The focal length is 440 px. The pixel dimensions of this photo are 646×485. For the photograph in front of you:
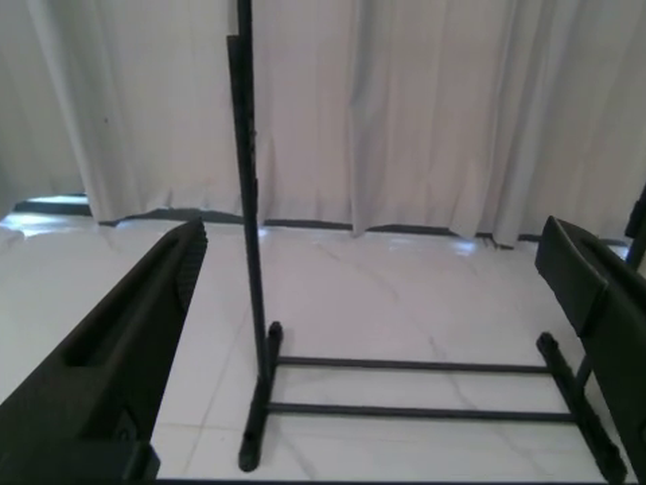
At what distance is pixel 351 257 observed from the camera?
59.78 inches

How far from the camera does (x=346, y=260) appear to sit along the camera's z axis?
4.921ft

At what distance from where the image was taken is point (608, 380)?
0.484ft

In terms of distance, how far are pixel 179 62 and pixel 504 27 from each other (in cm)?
101.9

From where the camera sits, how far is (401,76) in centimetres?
142.6

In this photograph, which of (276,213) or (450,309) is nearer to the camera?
(450,309)

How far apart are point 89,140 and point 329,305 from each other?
98.4cm

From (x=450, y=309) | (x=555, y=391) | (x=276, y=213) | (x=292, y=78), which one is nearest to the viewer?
(x=555, y=391)

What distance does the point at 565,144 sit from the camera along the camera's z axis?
145.9cm

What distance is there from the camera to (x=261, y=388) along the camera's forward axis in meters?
0.959

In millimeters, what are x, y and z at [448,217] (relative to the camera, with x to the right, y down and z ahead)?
(476, -93, 1635)

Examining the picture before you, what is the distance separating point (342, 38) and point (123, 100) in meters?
0.764

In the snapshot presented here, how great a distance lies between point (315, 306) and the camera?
128.0 centimetres

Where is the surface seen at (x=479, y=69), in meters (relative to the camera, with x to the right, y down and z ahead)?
(0.505, -0.556, 1.388)

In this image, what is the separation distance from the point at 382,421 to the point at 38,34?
146.7 cm

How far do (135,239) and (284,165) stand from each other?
0.590 metres

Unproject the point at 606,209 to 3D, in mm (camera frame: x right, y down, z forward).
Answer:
(1048, -121, 1572)

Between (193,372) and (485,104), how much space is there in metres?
1.208

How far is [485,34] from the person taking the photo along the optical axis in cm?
133.1

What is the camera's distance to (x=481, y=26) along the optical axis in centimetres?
132.1

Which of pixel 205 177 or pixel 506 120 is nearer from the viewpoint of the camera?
pixel 506 120

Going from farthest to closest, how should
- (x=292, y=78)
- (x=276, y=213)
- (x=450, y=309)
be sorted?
(x=276, y=213)
(x=292, y=78)
(x=450, y=309)
